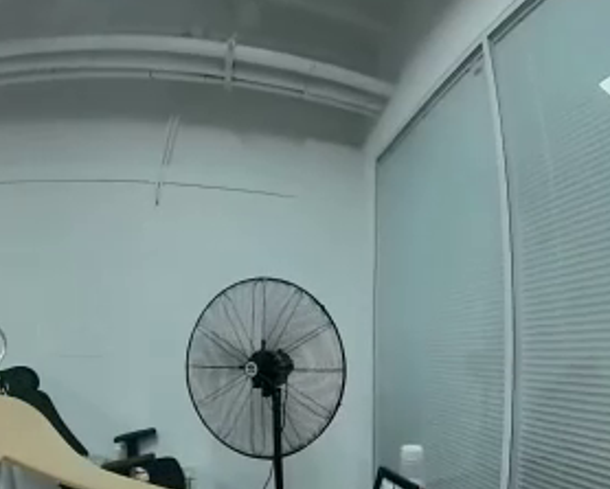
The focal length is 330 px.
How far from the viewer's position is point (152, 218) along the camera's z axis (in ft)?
6.773

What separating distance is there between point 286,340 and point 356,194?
49.78 inches

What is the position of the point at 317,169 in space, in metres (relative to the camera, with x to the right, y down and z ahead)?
(0.073, -0.500, 2.335)

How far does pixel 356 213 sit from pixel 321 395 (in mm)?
1344

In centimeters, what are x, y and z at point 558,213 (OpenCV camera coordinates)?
(67.0, -12.7, 76.2)

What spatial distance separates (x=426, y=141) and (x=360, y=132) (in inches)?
38.92

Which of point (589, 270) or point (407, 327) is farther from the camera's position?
point (407, 327)

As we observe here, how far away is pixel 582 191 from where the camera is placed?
69.7 centimetres

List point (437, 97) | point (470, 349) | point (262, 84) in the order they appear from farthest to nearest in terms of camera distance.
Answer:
1. point (262, 84)
2. point (437, 97)
3. point (470, 349)

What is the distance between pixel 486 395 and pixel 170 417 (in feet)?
5.480

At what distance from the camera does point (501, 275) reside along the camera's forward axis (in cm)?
93.6

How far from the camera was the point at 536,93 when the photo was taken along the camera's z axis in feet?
2.987

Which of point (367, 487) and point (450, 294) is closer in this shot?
point (450, 294)

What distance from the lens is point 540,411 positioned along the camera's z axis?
66.8 centimetres

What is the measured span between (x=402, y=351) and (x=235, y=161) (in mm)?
1586

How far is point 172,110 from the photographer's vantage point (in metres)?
2.308

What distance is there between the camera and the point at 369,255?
205.2cm

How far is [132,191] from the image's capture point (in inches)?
82.43

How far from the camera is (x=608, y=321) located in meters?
0.547

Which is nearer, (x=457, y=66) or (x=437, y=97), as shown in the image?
(x=457, y=66)

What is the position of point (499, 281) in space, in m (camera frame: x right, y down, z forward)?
(0.606, 0.091, 0.936)

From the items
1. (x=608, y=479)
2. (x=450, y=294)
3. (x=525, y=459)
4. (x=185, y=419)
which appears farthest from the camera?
(x=185, y=419)

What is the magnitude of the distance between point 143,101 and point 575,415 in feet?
9.260
